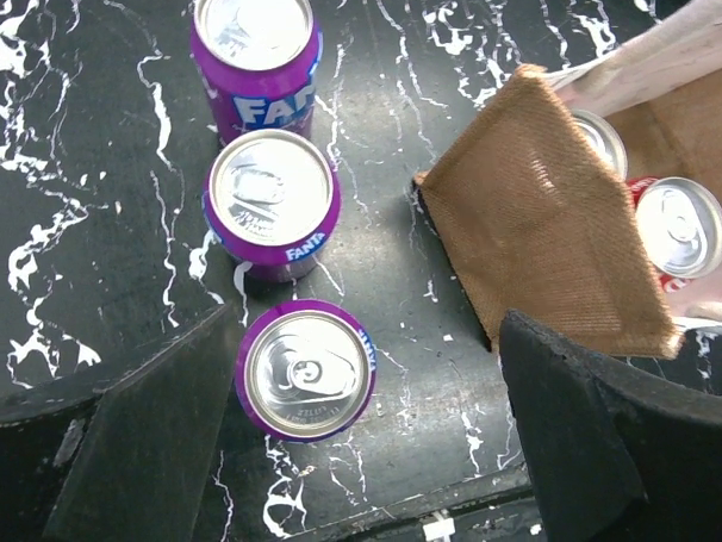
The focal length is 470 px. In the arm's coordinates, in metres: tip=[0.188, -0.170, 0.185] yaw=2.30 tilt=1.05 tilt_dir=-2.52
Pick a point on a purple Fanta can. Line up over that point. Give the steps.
Purple Fanta can: at (255, 32)
Where the gripper would land: (344, 324)
Error right in the image ≈ -0.044 m
Error up in the image ≈ 0.134 m
Image right, in the arm's axes = (cos(yaw), sin(yaw)) = (cos(2.30), sin(2.30)) = (-0.666, 0.746)
Image up, in the arm's axes = (-sin(yaw), cos(yaw)) = (-0.746, -0.666)
Move = error right × image right + error up × image up = -0.044 × (-0.666, 0.746) + 0.134 × (-0.746, -0.666) = (-0.071, -0.122) m
New position = tip + move = (0.188, -0.170) + (-0.071, -0.122) = (0.117, -0.292) m
Length of the move = √((-0.071)² + (-0.122)²) = 0.141 m
Lined up to begin with (within 0.02 m)? 0.141 ≥ 0.02, so no
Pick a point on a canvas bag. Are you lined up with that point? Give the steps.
Canvas bag: at (530, 213)
Where the gripper would land: (344, 324)
Error right in the image ≈ 0.096 m
Error up in the image ≈ 0.058 m
Image right, in the arm's axes = (cos(yaw), sin(yaw)) = (cos(2.30), sin(2.30)) = (-0.666, 0.746)
Image up, in the arm's axes = (-sin(yaw), cos(yaw)) = (-0.746, -0.666)
Move = error right × image right + error up × image up = 0.096 × (-0.666, 0.746) + 0.058 × (-0.746, -0.666) = (-0.107, 0.033) m
New position = tip + move = (0.188, -0.170) + (-0.107, 0.033) = (0.081, -0.137) m
Length of the move = √((-0.107)² + 0.033²) = 0.112 m
Lined up (within 0.02 m)? 0.112 ≥ 0.02, so no
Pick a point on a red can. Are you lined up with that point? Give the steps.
Red can: at (682, 220)
Where the gripper would land: (344, 324)
Error right in the image ≈ 0.175 m
Error up in the image ≈ 0.055 m
Image right, in the arm's axes = (cos(yaw), sin(yaw)) = (cos(2.30), sin(2.30)) = (-0.666, 0.746)
Image up, in the arm's axes = (-sin(yaw), cos(yaw)) = (-0.746, -0.666)
Move = error right × image right + error up × image up = 0.175 × (-0.666, 0.746) + 0.055 × (-0.746, -0.666) = (-0.158, 0.094) m
New position = tip + move = (0.188, -0.170) + (-0.158, 0.094) = (0.030, -0.076) m
Length of the move = √((-0.158)² + 0.094²) = 0.184 m
Lined up (within 0.02 m)? 0.184 ≥ 0.02, so no
